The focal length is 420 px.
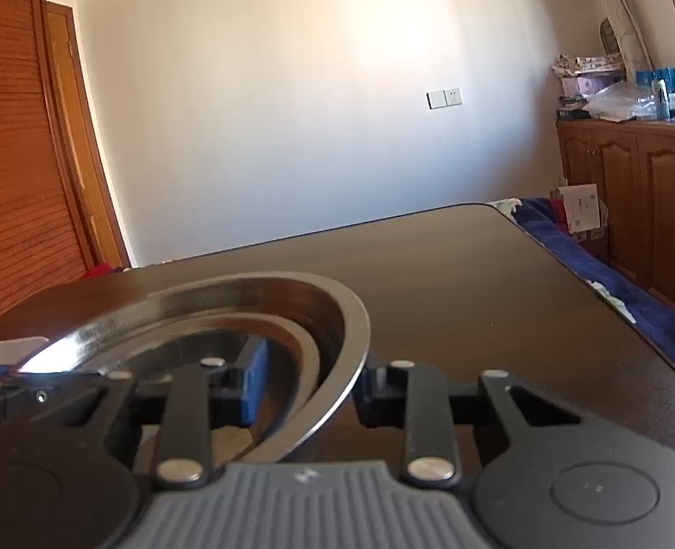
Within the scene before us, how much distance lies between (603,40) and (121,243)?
2844mm

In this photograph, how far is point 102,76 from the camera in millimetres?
1956

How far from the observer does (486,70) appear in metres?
1.800

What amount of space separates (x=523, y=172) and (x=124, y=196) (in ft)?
7.051

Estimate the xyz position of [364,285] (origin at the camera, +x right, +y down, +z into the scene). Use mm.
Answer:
(20, 8, 312)

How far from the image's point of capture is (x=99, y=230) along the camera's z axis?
2035mm

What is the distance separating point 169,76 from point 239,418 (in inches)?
90.57

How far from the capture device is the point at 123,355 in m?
0.165

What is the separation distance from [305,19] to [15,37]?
4.413ft

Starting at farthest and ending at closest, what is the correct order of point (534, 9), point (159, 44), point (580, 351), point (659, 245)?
point (159, 44), point (534, 9), point (659, 245), point (580, 351)

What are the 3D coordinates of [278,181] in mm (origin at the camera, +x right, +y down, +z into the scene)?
(-294, -460, 2077)

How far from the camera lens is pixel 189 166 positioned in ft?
6.862

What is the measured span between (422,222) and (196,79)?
1.945 m

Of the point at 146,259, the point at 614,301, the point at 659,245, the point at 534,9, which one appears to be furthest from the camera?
the point at 146,259

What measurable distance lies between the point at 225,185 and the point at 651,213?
1935 millimetres

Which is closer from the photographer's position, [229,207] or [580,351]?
[580,351]

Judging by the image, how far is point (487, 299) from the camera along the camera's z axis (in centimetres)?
24.9

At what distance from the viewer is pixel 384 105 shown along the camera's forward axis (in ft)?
6.261

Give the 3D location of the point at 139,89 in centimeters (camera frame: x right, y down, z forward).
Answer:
(-106.6, -99.1, 197.0)

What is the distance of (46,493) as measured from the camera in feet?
0.147

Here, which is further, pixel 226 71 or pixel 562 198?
pixel 226 71

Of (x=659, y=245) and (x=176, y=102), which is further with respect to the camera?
(x=176, y=102)

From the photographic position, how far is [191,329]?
171 mm
